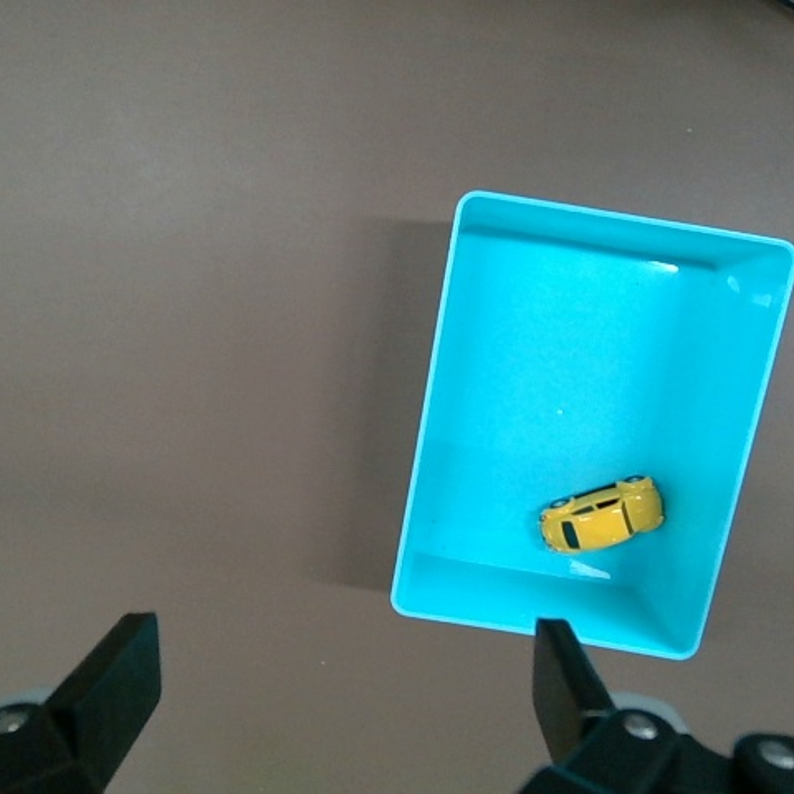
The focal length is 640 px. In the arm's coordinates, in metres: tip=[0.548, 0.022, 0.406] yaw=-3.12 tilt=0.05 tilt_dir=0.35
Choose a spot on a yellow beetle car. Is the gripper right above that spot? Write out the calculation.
Yellow beetle car: at (602, 515)
Spot straight below the gripper: (401, 404)
Offset right in the image ≈ 0.170 m
Offset up in the image ≈ -0.091 m
Image right, in the arm's axes = (cos(yaw), sin(yaw)) = (cos(-3.12), sin(-3.12)) = (-1.000, -0.022)
Image up, in the arm's axes = (-sin(yaw), cos(yaw)) = (0.022, -1.000)
Move = offset right * image right + offset up * image up = 0.170 * (-1.000, -0.022) + (-0.091) * (0.022, -1.000) = (-0.172, 0.087) m
New position = tip + move = (0.548, 0.022) + (-0.172, 0.087) = (0.376, 0.109) m
Distance to move = sqrt((-0.172)^2 + 0.087^2) = 0.193 m
Lined up (within 0.02 m)? 0.193 >= 0.02, so no
